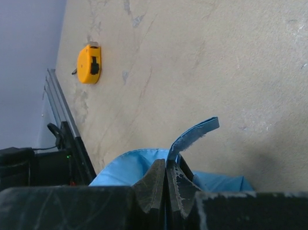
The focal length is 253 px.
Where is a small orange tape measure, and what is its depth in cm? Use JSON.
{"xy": [89, 63], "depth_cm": 38.0}
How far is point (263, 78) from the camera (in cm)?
16.7
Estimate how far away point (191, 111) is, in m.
0.224
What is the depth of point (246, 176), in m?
0.178
